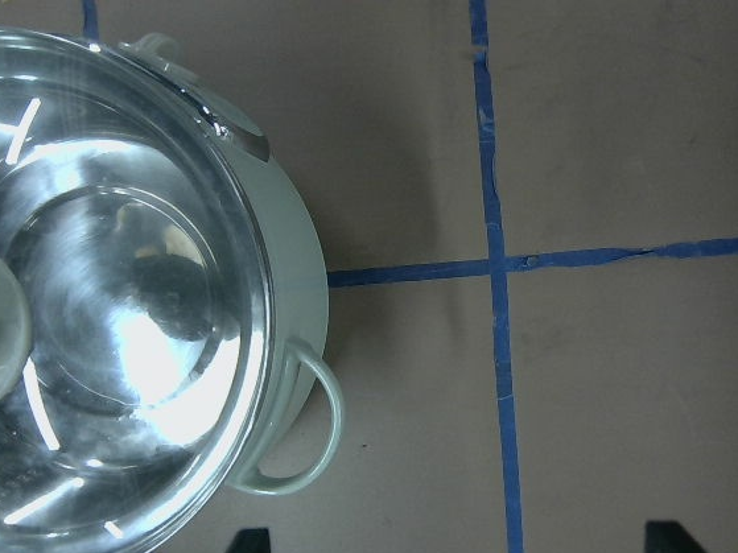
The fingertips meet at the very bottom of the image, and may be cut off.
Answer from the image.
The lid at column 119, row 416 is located 10 in from the end effector's fingertips.
